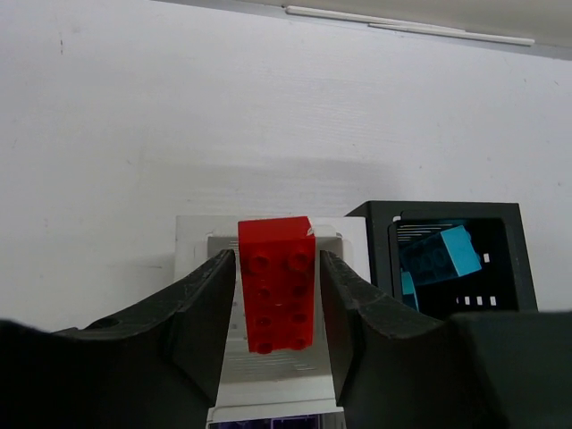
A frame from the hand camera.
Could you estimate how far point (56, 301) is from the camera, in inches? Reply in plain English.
Looking through the camera, point (56, 301) is about 11.0 inches away.
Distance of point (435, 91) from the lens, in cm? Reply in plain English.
Point (435, 91) sits 39.6 centimetres from the camera.
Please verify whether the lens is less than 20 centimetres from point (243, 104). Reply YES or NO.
NO.
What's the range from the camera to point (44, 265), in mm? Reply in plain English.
In camera coordinates, point (44, 265) has a depth of 284 millimetres.
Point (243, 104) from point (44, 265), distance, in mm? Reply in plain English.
Point (243, 104) and point (44, 265) sit about 228 millimetres from each other.
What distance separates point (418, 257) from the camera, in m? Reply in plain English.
From the lens, point (418, 257) is about 0.265 metres away.
